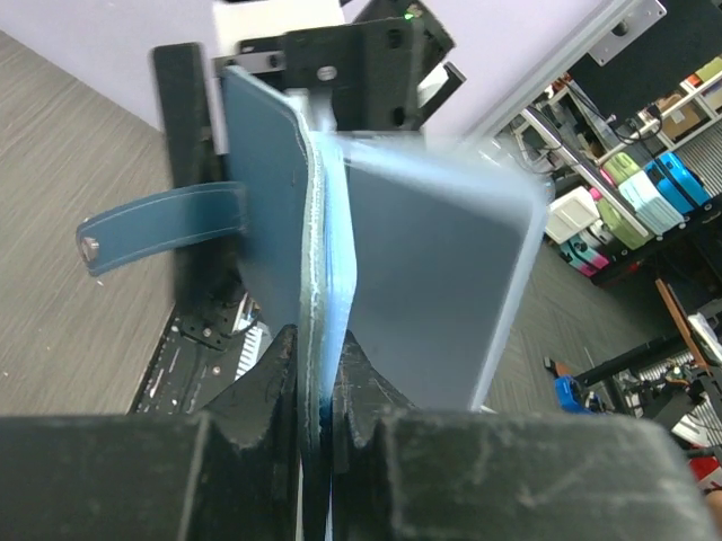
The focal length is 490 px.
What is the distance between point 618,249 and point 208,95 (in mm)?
4908

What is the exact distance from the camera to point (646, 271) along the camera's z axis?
491.7cm

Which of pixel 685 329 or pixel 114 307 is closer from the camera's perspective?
pixel 114 307

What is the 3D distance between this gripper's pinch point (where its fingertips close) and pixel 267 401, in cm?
6.6

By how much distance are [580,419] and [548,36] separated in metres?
0.840

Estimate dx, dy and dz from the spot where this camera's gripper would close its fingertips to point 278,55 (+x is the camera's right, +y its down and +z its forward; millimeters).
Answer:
(-22, -115, 67)

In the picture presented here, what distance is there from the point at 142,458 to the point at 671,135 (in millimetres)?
5391

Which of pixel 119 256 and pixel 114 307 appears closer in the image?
pixel 119 256

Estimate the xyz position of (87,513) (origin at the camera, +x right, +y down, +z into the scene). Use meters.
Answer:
(-0.017, 0.015, 0.028)

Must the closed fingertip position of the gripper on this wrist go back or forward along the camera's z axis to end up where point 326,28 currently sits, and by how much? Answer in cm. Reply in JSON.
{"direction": "forward", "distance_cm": 5.5}

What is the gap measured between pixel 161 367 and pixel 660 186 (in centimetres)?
463.1

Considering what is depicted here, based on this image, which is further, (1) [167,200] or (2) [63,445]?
(1) [167,200]

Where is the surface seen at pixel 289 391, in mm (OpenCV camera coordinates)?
(-14, 23, 92)

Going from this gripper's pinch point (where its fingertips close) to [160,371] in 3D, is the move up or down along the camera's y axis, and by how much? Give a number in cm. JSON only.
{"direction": "down", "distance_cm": 10.5}

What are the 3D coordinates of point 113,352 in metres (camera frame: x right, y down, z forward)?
(-0.292, 0.097, 0.550)

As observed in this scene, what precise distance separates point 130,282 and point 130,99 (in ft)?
1.220

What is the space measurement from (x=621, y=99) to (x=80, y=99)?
918 millimetres

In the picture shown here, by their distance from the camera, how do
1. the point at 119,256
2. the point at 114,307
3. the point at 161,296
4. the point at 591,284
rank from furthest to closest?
the point at 591,284, the point at 161,296, the point at 114,307, the point at 119,256

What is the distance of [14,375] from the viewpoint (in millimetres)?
466

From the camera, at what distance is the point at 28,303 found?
514 mm

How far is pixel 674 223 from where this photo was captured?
4.218 metres

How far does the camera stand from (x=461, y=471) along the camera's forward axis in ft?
0.104

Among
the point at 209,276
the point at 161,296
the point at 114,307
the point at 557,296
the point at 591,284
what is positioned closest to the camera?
the point at 209,276

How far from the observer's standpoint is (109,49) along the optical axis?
2.485ft

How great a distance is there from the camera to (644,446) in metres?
0.034

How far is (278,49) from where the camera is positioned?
0.711ft

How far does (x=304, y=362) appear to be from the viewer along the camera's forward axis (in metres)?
0.102
